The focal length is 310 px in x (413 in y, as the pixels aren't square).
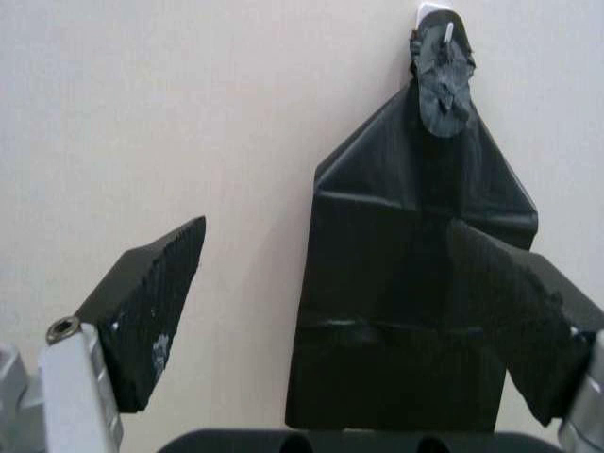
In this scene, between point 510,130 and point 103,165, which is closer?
point 103,165

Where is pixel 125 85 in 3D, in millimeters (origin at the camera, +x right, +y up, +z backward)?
(-206, 126, -355)

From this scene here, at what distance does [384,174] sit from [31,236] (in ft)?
1.413

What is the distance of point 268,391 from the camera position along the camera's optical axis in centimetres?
44.7

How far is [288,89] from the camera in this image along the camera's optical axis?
387 mm

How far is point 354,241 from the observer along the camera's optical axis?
377 millimetres

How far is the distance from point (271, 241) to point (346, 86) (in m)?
0.182

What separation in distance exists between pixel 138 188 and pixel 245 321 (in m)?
0.189

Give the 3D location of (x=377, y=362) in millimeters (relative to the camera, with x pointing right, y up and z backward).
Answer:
(106, -140, -428)

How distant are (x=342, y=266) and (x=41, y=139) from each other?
0.369 meters

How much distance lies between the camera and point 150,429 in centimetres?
42.5

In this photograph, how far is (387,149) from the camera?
375 millimetres

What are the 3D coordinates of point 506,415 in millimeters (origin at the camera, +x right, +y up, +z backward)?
(359, -245, -533)

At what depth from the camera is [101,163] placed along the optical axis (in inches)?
14.33

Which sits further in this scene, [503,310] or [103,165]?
[103,165]

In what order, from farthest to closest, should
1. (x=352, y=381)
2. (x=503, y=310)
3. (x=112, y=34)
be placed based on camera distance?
(x=352, y=381) > (x=112, y=34) > (x=503, y=310)

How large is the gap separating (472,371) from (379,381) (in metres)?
0.136

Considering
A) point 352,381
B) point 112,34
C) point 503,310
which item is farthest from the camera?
point 352,381

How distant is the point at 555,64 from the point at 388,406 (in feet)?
1.454

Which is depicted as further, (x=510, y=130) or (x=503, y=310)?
(x=510, y=130)

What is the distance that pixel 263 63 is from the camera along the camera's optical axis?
0.377m

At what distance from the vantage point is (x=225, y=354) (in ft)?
1.401

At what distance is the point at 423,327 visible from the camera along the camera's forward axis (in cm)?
43.0
